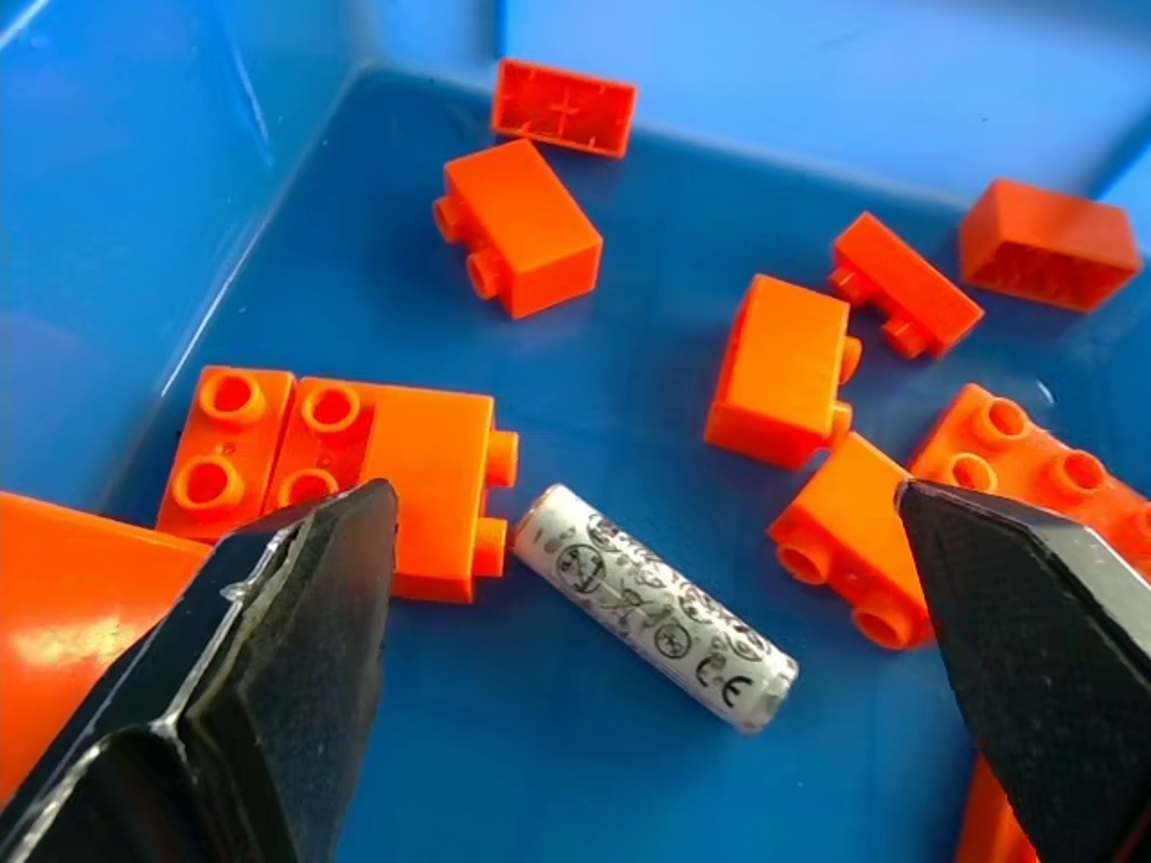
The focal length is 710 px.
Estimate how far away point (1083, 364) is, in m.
0.16
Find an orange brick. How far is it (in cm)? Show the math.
Location: (788, 358)
Edge pixels: (767, 461), (813, 292)
Span in pixels = sqrt((813 - 767)^2 + (461 - 292)^2) = 175 px
Real span: about 3.4 cm
Distance from the camera = focal length * real span / span in pixels = 710 * 3.4 / 175 = 13.8 cm
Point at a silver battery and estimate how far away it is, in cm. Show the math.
Location: (608, 574)
Edge pixels: (527, 514), (778, 704)
Span in pixels = sqrt((778 - 527)^2 + (704 - 514)^2) = 315 px
Real span: about 4.7 cm
Distance from the camera = focal length * real span / span in pixels = 710 * 4.7 / 315 = 10.6 cm
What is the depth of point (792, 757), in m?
0.11
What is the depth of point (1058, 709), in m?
0.07
